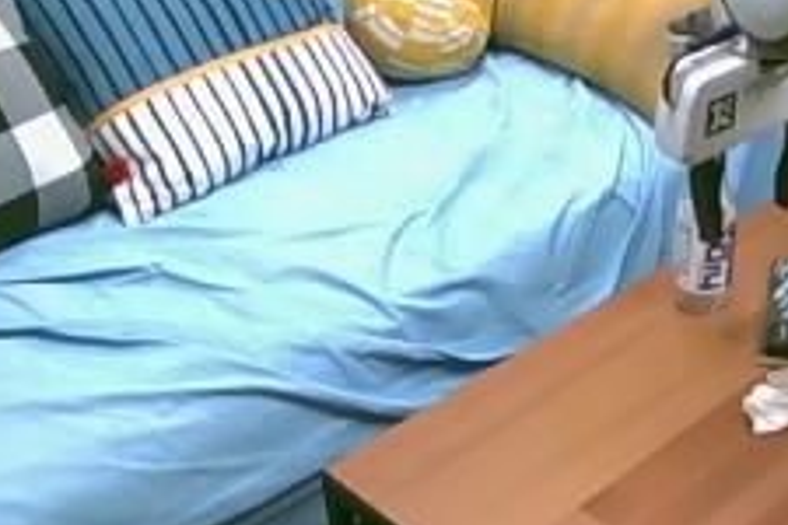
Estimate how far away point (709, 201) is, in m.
1.123
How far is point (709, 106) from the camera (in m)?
1.040
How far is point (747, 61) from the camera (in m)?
1.044
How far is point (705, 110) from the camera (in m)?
1.039
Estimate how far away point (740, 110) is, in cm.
106.7
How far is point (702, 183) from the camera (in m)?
1.116
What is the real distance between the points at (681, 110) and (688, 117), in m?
0.008
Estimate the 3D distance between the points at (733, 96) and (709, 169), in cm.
6.7
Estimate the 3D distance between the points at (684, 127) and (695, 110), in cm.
1.5
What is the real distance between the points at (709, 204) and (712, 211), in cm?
0.7
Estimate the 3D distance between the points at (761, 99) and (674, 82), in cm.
9.0
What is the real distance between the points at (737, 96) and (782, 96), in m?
0.052
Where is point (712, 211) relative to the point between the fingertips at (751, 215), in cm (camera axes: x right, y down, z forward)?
-3.6, 0.0, -4.7
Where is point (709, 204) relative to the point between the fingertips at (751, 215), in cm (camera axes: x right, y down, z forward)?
-3.9, -0.5, -4.9
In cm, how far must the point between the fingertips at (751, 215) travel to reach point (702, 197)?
6.5
